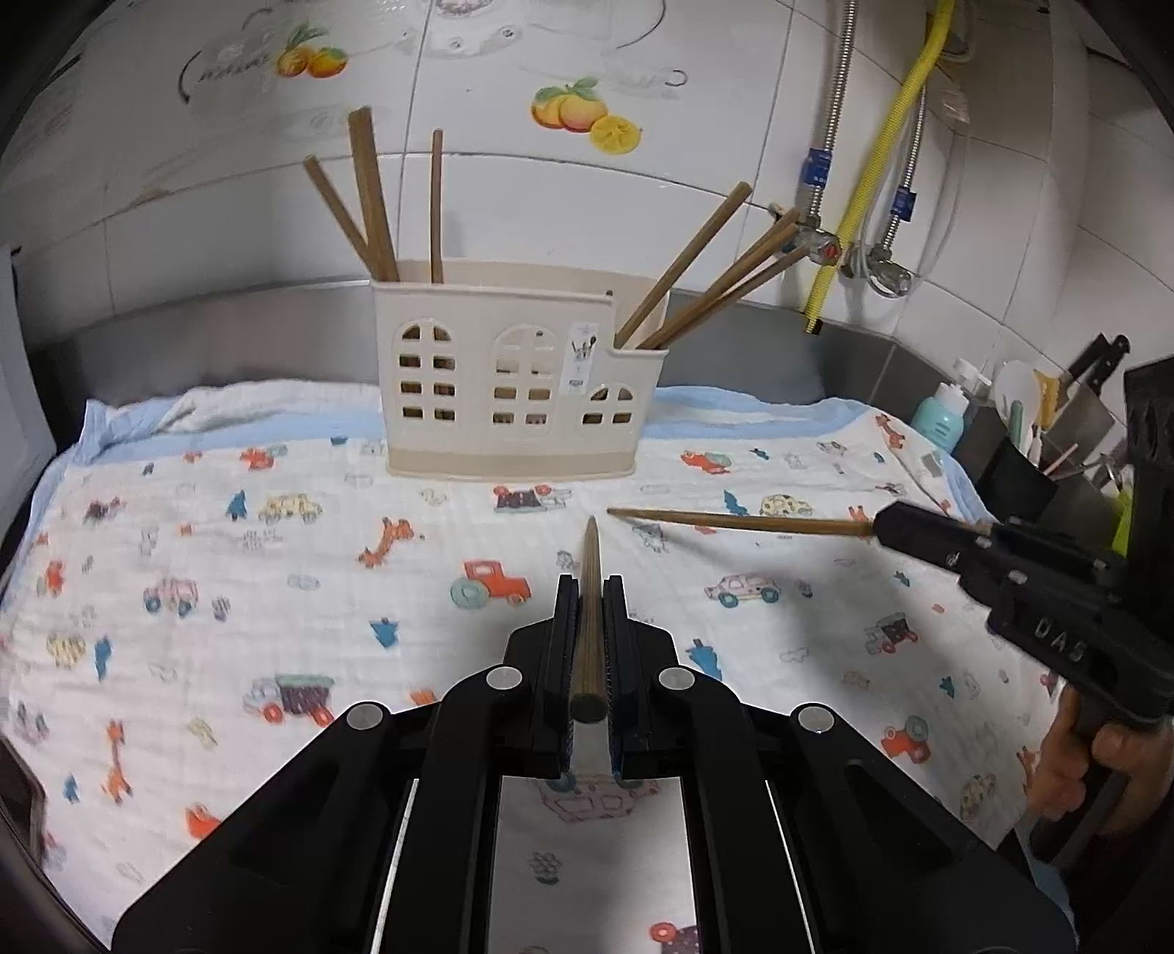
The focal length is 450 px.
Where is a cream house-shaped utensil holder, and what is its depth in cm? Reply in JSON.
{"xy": [503, 379], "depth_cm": 27.6}
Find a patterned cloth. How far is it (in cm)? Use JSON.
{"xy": [254, 597], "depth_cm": 20.4}
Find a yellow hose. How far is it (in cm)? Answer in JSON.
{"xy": [862, 197], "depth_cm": 36.6}
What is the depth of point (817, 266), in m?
0.449
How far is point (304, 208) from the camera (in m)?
0.273
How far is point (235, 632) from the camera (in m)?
0.183
